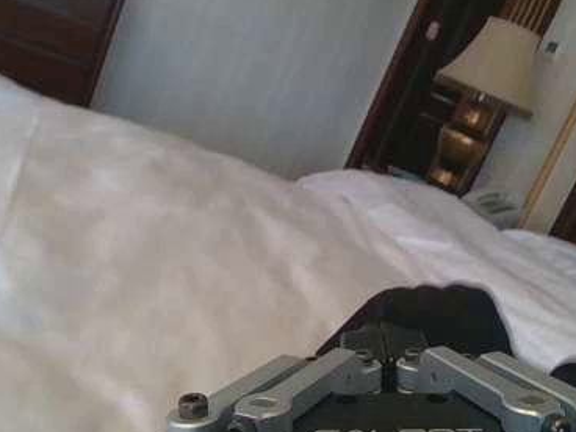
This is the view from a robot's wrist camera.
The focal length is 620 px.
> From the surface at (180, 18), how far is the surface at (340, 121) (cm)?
111.0 centimeters
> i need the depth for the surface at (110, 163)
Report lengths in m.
1.021 meters
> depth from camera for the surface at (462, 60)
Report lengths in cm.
239.0 centimeters
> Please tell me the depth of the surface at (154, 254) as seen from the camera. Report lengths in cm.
77.5 centimeters
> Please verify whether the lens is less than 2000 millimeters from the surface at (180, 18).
no
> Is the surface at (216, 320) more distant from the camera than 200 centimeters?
no
